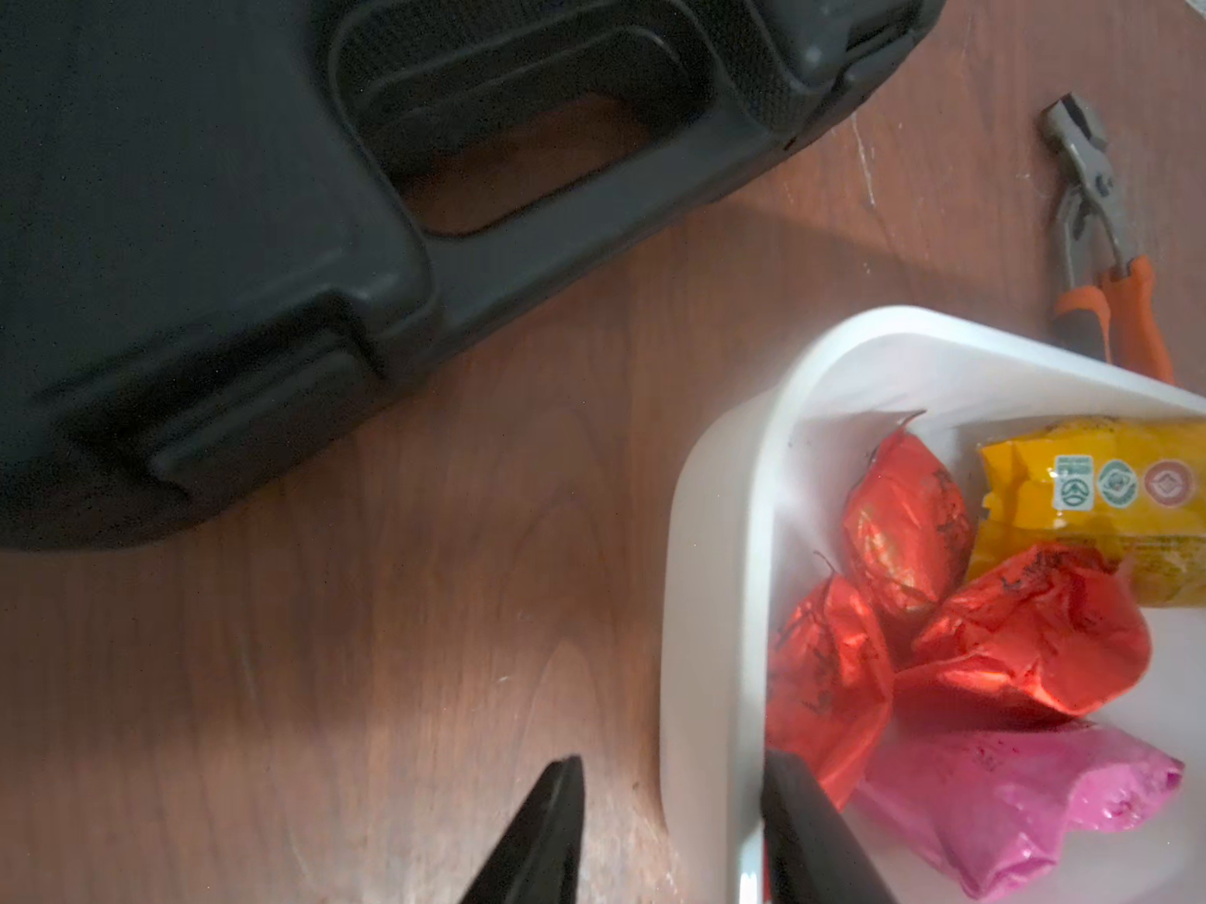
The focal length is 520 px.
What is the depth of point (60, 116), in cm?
6.3
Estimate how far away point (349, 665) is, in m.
0.126
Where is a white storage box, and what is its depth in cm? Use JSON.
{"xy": [1006, 370], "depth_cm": 14.0}
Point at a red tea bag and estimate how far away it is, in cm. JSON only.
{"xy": [829, 684], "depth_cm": 15.0}
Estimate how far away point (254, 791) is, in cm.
11.7
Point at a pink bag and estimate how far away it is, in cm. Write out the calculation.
Location: (979, 797)
Edge pixels: (1014, 732), (1028, 881)
Size in pixels = √((1028 - 1014)² + (881 - 732)²) = 150 px
Physical size ≈ 3.8 cm
Depth = focal length × physical size / size in pixels = 520 × 3.8 / 150 = 13.2 cm
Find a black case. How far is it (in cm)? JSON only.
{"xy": [203, 292], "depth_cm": 6.8}
